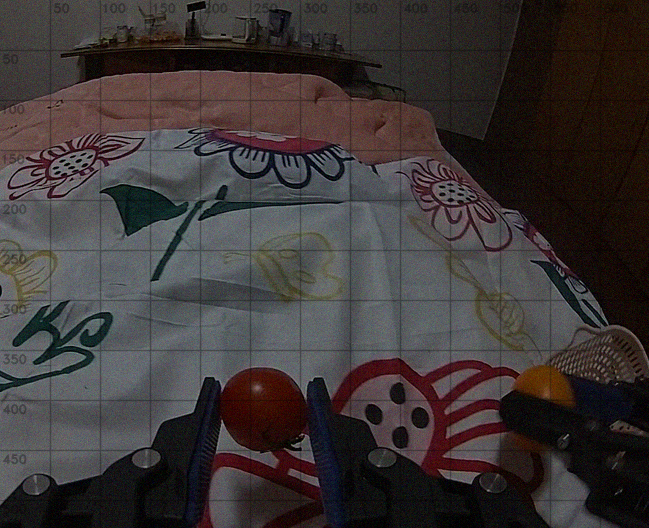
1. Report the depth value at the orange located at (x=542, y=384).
roughly 0.144 metres
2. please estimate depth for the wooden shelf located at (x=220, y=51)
roughly 1.977 metres
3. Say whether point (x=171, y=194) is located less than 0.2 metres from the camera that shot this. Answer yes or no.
no
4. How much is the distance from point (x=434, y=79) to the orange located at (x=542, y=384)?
roughly 3.193 metres
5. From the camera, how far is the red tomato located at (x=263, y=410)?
roughly 0.103 metres
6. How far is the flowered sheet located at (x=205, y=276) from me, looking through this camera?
roughly 0.215 metres
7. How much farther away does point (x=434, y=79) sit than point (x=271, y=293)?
roughly 2.538 metres
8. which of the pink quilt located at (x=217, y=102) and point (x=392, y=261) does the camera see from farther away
the pink quilt located at (x=217, y=102)
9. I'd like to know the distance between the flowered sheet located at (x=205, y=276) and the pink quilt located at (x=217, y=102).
roughly 0.648 metres
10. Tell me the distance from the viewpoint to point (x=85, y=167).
roughly 0.415 metres
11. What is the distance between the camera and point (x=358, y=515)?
roughly 0.064 metres
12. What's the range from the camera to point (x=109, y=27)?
roughly 1.864 metres
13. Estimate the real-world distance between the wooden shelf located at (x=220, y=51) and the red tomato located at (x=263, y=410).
roughly 2.399 metres
